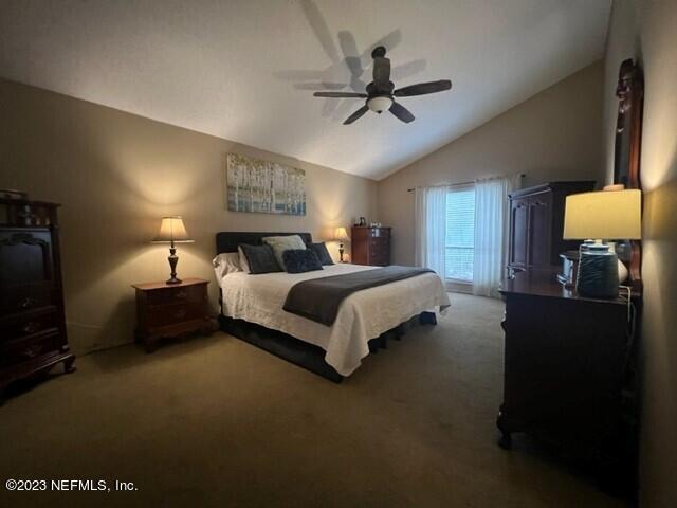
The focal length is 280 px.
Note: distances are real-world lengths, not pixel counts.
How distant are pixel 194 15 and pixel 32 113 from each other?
1659mm

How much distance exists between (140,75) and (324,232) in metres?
3.27

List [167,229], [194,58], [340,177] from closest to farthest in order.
[194,58] → [167,229] → [340,177]

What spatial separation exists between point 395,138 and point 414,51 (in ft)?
5.81

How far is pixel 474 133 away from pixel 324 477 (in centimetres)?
541

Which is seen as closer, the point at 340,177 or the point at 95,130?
the point at 95,130

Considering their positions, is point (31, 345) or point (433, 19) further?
point (433, 19)

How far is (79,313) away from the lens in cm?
264

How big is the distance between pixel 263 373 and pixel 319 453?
994 mm

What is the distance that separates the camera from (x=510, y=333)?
4.66 feet

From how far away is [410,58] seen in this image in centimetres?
291

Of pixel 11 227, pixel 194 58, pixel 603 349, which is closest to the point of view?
pixel 603 349

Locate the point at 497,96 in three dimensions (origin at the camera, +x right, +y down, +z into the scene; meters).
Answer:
(2.33, -2.30, 4.04)

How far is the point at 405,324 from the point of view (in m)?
3.23

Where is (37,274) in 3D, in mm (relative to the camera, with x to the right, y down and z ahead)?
(-2291, 157, 2102)

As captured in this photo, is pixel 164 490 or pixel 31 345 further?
pixel 31 345

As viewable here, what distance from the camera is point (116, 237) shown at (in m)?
2.83

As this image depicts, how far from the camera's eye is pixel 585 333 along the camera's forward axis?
4.07 feet

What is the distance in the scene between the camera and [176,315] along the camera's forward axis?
2.86 meters

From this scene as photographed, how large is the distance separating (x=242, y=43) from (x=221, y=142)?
1.45 m

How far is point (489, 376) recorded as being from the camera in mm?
2197

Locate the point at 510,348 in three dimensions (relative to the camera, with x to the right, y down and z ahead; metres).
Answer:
(0.89, 0.49, 1.43)

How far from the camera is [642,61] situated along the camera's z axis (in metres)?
1.44
